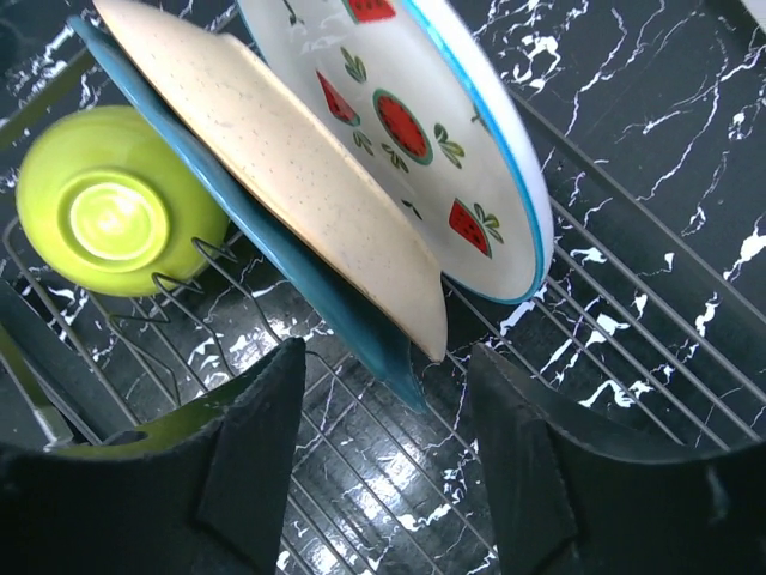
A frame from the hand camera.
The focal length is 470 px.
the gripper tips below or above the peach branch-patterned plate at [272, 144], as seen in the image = Below
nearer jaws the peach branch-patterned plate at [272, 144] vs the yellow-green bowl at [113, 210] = The peach branch-patterned plate
